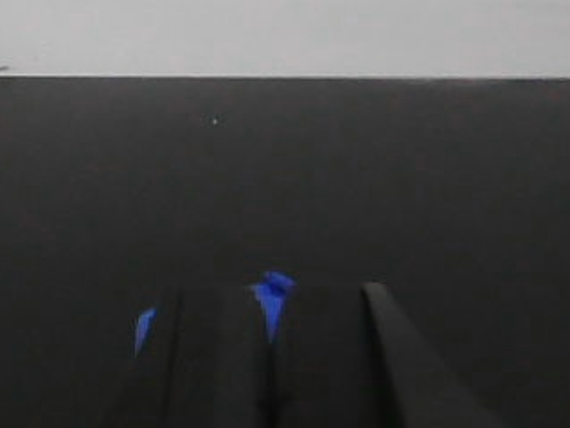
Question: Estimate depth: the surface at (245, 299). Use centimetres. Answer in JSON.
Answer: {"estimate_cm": 11.3}

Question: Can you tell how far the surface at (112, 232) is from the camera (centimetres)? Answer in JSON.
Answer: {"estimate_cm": 58.2}

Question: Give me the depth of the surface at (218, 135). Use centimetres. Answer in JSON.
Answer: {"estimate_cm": 73.7}

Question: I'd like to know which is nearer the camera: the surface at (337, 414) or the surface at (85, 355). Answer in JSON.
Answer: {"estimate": "surface at (337, 414)"}

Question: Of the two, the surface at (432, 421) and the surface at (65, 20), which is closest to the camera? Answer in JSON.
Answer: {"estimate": "surface at (432, 421)"}

